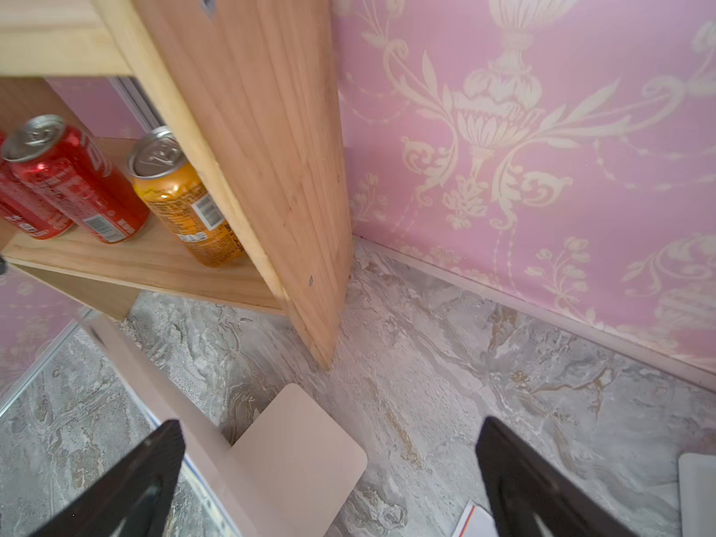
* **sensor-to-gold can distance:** 0.216 meters
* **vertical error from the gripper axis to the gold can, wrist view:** 0.038 meters up
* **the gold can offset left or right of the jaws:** 0.115 meters left
